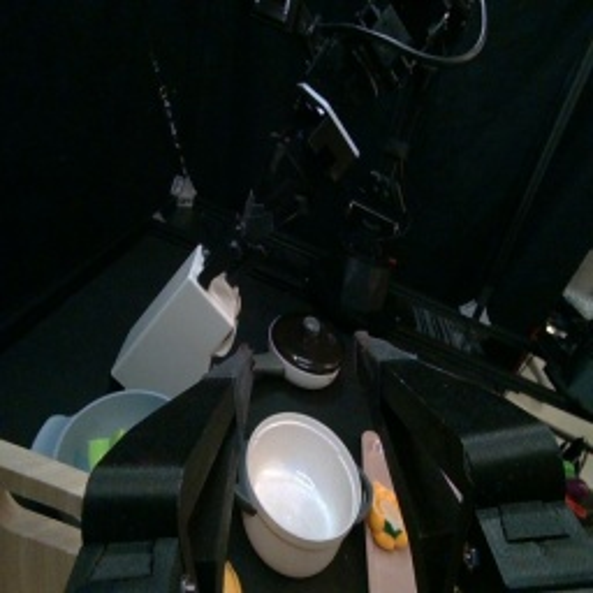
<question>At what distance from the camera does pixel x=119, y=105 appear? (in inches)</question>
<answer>23.9 in</answer>
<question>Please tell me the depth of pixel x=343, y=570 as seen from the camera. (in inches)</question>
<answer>14.9 in</answer>
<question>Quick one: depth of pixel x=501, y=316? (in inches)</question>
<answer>41.2 in</answer>
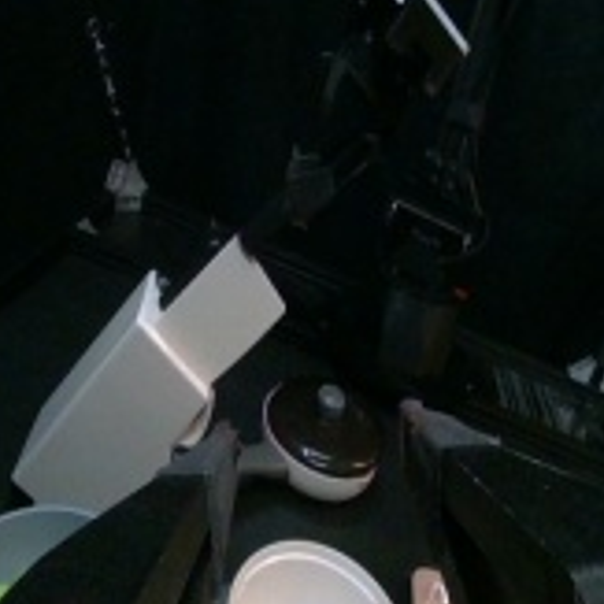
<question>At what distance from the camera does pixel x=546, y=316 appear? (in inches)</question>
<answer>39.5 in</answer>
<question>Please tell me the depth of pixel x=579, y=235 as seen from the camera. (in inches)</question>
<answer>37.6 in</answer>
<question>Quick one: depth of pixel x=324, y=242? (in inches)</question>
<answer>38.6 in</answer>
